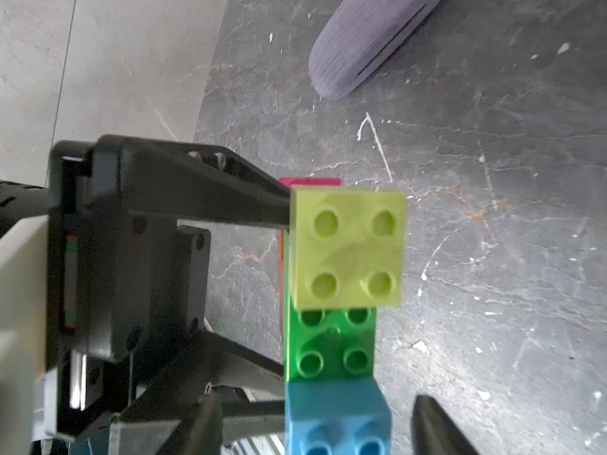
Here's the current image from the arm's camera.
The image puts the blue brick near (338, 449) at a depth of 10.7 centimetres.
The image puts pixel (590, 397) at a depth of 20.1 centimetres.
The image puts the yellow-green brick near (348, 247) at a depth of 9.7 centimetres.
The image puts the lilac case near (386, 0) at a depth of 26.8 centimetres.
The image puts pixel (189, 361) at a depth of 17.5 centimetres.
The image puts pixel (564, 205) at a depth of 21.1 centimetres.
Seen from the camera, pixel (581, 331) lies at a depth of 20.5 centimetres.
